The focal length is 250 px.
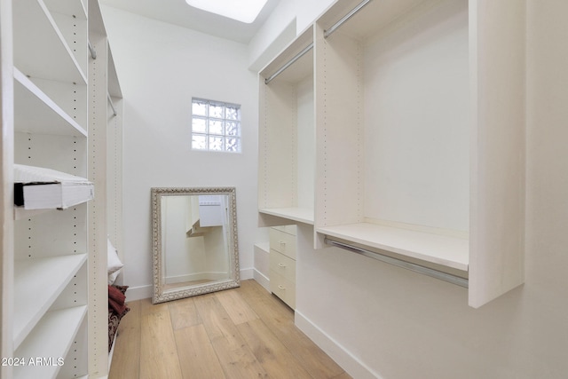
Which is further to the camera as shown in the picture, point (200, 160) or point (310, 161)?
point (200, 160)

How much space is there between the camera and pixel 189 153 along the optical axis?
280cm

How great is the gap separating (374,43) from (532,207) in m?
1.08

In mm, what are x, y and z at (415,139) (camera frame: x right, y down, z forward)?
(633, -239, 1208)

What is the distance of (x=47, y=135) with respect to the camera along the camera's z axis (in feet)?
3.56

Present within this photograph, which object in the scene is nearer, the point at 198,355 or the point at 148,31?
the point at 198,355

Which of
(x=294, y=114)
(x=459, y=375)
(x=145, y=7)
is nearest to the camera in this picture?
(x=459, y=375)

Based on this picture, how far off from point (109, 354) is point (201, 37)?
10.1 ft

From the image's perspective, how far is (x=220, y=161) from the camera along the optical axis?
2965 millimetres

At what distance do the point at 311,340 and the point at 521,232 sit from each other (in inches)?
60.9

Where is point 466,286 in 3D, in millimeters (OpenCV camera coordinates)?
(601, 319, 828)

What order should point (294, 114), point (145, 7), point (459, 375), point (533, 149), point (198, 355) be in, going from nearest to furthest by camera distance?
point (533, 149) → point (459, 375) → point (198, 355) → point (294, 114) → point (145, 7)

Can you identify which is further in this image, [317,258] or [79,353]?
[317,258]

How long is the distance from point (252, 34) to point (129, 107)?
1594mm

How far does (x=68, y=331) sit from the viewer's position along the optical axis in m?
0.95

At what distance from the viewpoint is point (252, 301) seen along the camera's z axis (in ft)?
8.29

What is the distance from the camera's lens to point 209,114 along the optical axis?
2.96 metres

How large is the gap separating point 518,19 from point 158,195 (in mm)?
2838

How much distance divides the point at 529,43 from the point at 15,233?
2029mm

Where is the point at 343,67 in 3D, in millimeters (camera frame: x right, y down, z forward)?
(329, -682, 1399)

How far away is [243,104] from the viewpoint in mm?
3102

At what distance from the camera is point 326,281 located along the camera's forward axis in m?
1.75

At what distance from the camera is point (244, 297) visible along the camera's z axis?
2604 mm
